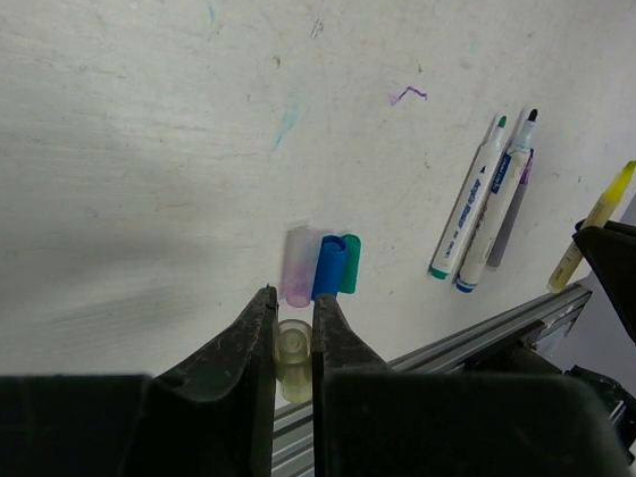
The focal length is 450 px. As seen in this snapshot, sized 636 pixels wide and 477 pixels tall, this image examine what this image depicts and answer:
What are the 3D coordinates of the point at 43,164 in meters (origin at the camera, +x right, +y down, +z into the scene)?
(-0.076, -0.021, 0.122)

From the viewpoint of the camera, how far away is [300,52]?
16.1 cm

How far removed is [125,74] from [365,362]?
0.338ft

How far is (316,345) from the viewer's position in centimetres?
9.7

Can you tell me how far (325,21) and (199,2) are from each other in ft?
0.16

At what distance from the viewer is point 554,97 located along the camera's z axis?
0.32 meters

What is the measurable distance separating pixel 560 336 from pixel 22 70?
846 millimetres

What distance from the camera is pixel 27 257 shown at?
131 mm

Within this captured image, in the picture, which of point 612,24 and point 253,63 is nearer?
point 253,63

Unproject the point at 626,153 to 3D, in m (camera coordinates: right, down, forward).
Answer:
(0.350, -0.096, 0.506)

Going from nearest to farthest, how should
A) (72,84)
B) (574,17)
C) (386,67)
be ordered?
(72,84)
(386,67)
(574,17)

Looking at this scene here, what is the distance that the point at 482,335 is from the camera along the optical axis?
0.47 metres

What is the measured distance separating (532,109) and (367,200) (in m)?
0.15

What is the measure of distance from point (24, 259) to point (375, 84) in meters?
0.15

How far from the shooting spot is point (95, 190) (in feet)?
0.44

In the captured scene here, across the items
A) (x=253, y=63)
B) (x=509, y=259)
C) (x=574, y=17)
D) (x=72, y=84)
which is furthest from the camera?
(x=509, y=259)

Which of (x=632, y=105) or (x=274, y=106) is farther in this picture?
(x=632, y=105)

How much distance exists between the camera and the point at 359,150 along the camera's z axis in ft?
0.68

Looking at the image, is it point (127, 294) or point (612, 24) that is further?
point (612, 24)

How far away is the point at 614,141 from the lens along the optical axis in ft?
1.49

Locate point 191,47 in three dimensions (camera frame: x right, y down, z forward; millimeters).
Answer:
(-38, -58, 135)

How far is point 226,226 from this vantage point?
176mm

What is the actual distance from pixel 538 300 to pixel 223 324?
49.5cm
